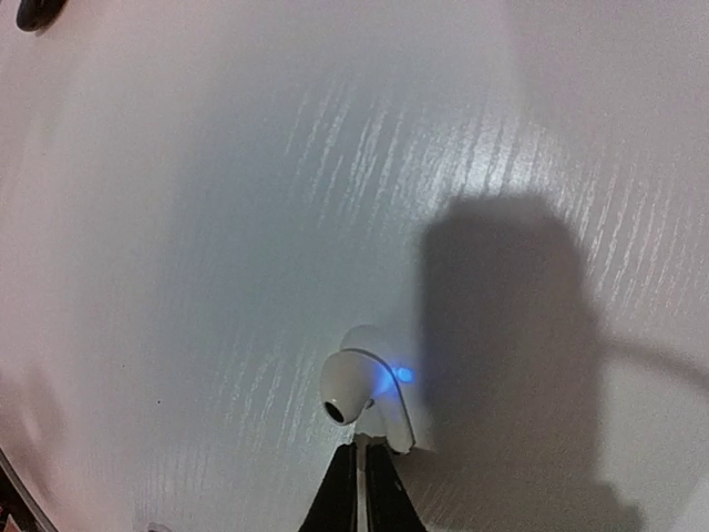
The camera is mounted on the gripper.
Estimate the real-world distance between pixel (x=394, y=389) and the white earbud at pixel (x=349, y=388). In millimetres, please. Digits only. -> 11
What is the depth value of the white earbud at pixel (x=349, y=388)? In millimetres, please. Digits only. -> 89
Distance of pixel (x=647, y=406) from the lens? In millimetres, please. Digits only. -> 69
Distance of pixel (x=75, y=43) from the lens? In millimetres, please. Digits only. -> 141
